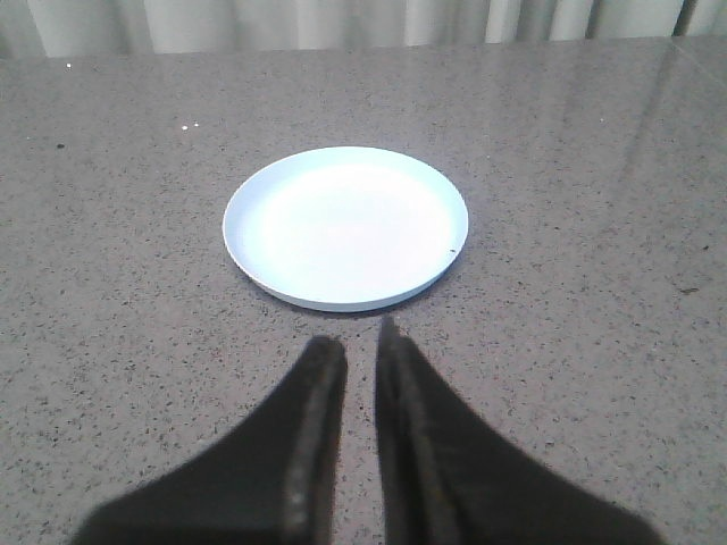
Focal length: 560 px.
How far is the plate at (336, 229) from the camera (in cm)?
41.3
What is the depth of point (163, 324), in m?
0.369
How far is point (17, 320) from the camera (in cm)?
37.3
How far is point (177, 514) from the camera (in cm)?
6.1
